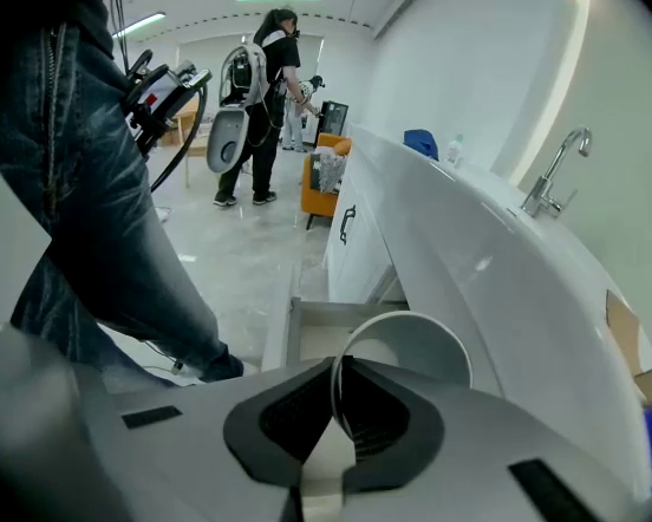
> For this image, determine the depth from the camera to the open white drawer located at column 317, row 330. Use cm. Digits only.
29.3
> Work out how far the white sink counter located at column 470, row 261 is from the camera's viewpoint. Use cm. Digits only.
8.4
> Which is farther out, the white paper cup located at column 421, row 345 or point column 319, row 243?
point column 319, row 243
